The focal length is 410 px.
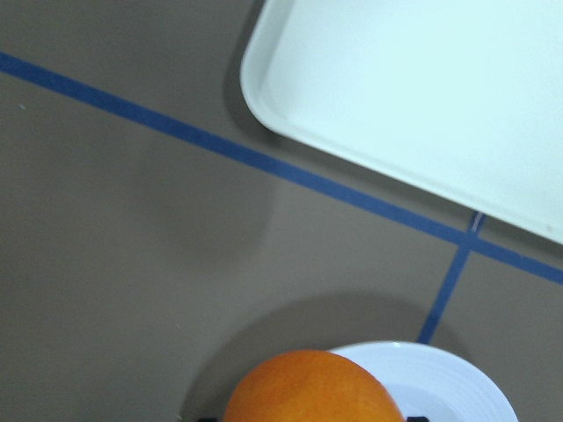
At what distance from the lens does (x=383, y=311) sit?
27.5 cm

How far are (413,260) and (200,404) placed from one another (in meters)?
0.168

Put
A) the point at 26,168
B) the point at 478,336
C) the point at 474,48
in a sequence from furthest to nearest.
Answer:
the point at 478,336
the point at 474,48
the point at 26,168

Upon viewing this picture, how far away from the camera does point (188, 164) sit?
243mm

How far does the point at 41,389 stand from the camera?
24.4cm

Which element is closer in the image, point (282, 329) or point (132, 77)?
point (132, 77)

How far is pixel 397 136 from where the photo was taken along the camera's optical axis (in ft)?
0.849

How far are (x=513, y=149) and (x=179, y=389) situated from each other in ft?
0.882

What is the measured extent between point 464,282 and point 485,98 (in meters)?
0.124

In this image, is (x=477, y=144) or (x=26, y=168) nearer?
(x=26, y=168)

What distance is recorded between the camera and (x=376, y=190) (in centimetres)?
26.4

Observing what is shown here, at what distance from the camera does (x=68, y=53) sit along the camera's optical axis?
0.226 m

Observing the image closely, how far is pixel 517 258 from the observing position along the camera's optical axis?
28.7 centimetres

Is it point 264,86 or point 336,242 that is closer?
point 264,86

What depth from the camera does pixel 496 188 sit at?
0.274 metres

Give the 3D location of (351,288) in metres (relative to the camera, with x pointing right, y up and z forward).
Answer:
(0.046, -0.050, 0.269)

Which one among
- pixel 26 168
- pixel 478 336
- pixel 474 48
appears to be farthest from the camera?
pixel 478 336

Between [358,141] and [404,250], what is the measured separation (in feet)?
0.260

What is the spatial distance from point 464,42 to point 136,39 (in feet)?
0.657

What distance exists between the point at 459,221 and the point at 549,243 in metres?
0.074

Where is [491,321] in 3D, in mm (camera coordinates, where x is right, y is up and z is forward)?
(148, -77, 290)

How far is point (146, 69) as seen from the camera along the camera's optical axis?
0.765 ft

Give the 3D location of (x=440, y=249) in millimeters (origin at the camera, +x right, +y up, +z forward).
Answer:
(107, -24, 276)
